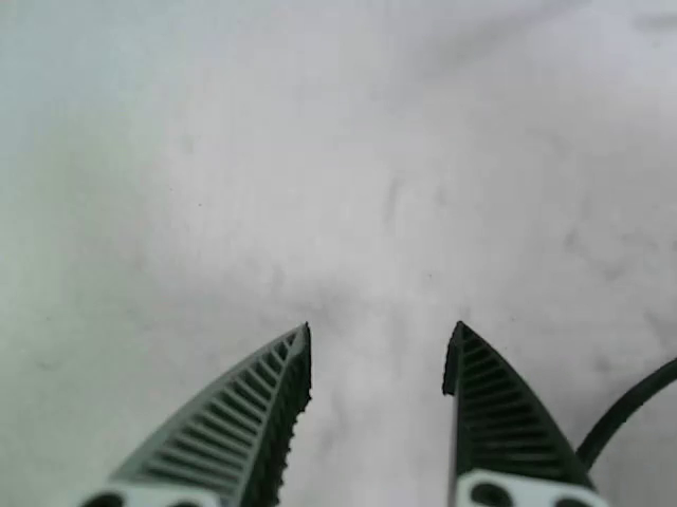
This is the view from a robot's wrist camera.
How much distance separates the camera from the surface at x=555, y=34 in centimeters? About 16.9 cm.
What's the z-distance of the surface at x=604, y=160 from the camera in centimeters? It's 16.1 cm away.
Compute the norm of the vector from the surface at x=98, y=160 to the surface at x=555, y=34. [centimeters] Approximately 17.1 cm.
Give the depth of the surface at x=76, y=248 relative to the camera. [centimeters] It's 17.7 cm away.
